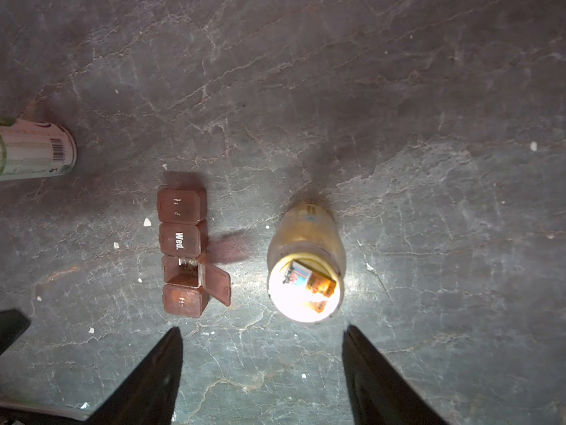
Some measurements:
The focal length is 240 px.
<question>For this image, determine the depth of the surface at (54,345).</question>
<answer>Looks like 284 mm.</answer>
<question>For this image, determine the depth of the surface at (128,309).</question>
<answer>Looks like 259 mm.</answer>
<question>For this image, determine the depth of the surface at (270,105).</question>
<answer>Looks like 200 mm.</answer>
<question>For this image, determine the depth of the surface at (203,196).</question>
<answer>Looks like 212 mm.</answer>
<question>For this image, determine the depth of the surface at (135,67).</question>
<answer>Looks like 204 mm.</answer>
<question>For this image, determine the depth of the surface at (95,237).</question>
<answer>Looks like 245 mm.</answer>
